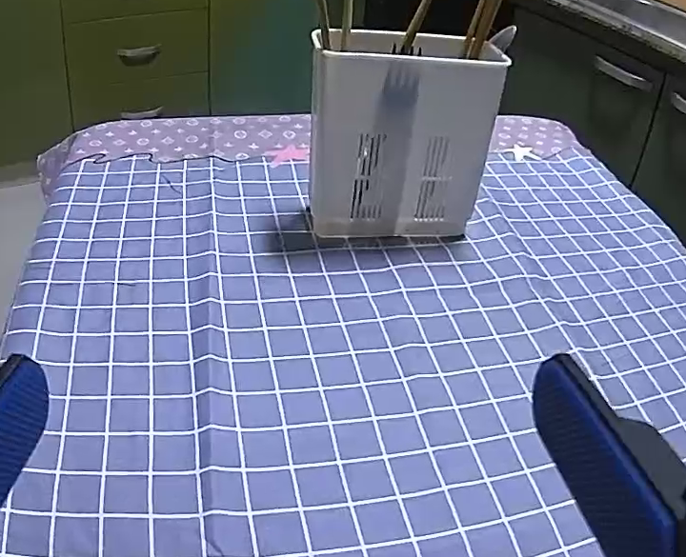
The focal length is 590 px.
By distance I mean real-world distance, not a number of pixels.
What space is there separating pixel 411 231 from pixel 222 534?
0.970ft

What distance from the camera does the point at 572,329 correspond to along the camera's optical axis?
41.8cm

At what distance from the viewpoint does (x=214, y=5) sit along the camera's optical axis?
167.4cm

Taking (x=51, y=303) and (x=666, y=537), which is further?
(x=51, y=303)

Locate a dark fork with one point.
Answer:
[404,48]

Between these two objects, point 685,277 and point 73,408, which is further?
point 685,277

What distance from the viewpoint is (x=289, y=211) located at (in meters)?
0.505

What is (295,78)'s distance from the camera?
1997mm

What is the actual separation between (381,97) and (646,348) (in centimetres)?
27.8

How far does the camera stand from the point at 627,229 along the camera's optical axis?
1.752ft

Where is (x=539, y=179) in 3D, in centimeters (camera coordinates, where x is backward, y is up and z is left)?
(-59.4, 10.0, -21.1)

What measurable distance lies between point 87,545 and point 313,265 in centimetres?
26.6

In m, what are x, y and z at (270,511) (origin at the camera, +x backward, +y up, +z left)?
(-0.290, -0.123, 0.036)

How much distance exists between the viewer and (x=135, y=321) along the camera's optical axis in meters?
0.384

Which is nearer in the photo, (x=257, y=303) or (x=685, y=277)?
(x=257, y=303)

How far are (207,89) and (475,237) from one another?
1.592 m

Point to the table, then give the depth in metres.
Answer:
(296, 432), 0.332 metres

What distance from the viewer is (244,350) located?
0.377 meters

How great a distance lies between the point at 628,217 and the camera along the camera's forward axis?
55.4cm
